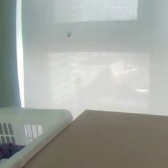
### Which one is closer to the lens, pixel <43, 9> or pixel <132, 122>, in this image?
Pixel <132, 122>

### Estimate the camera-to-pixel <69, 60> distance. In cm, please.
84.2 cm

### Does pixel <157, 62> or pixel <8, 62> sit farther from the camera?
Pixel <8, 62>

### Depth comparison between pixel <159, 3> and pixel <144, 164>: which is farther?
Pixel <159, 3>

